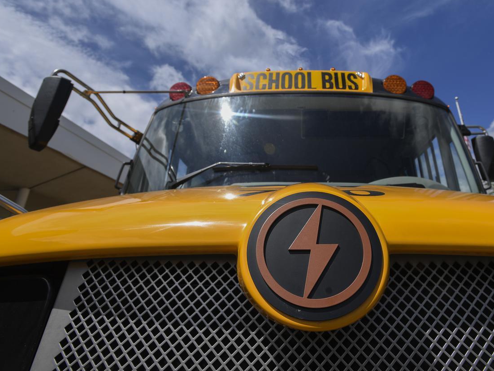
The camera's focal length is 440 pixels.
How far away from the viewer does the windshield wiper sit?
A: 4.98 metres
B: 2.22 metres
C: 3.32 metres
B
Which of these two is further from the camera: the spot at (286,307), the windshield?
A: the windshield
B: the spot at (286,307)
A
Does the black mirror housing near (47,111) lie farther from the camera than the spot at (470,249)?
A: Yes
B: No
A
